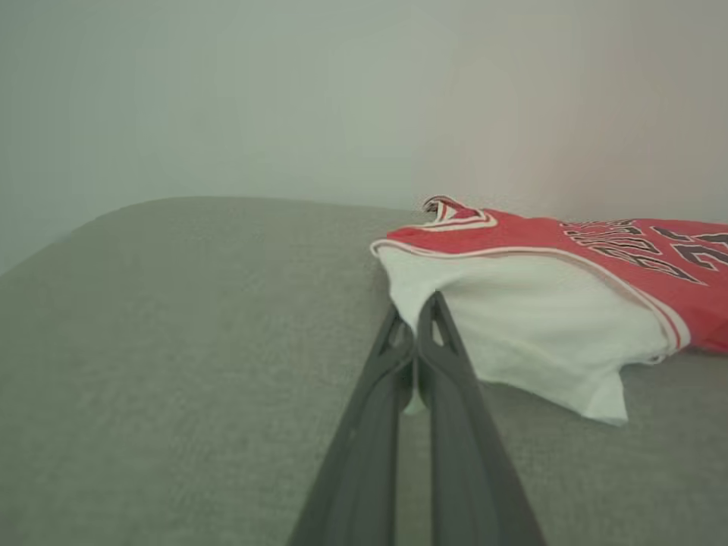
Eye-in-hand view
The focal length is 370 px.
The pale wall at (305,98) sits 46.3 centimetres from the camera.
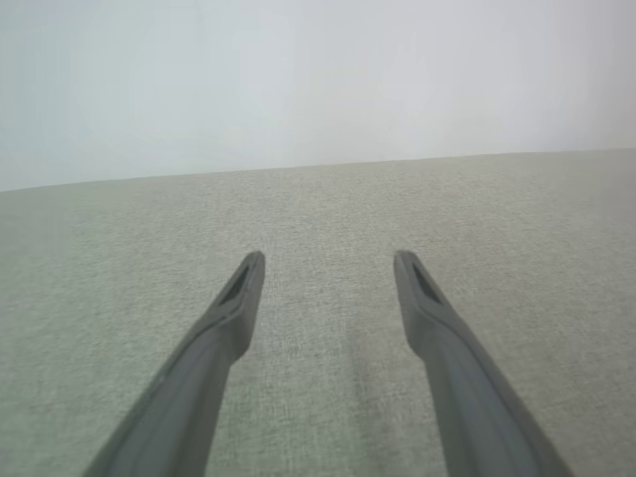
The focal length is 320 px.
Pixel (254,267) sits 9.8 centimetres from the camera.
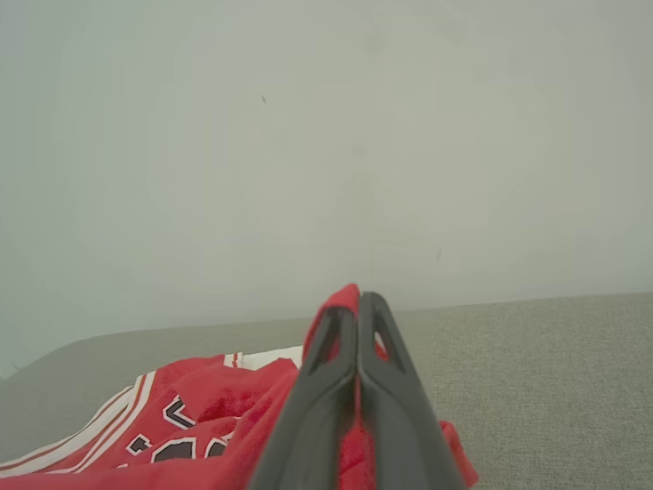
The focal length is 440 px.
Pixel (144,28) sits 65.9 centimetres from the camera.
